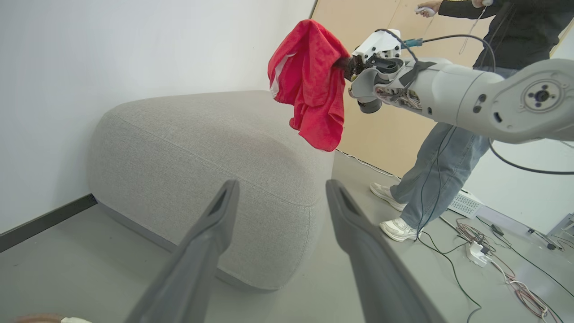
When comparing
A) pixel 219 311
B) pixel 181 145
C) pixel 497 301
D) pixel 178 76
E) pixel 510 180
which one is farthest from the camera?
pixel 510 180

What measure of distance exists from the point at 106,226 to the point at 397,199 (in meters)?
1.393

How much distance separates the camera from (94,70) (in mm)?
451

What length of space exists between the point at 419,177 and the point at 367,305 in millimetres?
1243

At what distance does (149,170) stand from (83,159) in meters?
0.244

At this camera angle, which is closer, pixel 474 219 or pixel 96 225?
pixel 96 225

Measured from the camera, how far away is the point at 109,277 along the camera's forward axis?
475 mm

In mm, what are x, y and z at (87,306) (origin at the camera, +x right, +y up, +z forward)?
(-394, -300, 413)

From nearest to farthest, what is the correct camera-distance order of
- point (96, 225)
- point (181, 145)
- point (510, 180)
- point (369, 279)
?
point (369, 279) → point (181, 145) → point (96, 225) → point (510, 180)

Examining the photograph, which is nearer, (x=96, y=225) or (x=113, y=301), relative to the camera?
(x=113, y=301)

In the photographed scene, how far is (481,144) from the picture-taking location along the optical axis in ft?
2.822

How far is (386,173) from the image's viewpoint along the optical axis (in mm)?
1899

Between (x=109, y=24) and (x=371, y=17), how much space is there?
161.1 cm

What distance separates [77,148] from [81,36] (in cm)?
25.5

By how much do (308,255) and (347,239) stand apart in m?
0.422

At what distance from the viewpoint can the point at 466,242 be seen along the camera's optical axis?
128.2 cm

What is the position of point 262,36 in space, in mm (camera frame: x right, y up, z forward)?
(-108, 570, 1044)

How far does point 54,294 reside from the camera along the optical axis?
40.6 centimetres

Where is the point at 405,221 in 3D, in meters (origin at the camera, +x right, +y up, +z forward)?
(0.588, -0.323, 1.066)

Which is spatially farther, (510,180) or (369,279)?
(510,180)

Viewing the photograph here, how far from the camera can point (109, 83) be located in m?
0.495

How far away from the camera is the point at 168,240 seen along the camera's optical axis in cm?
48.3

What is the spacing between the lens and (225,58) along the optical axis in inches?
33.87
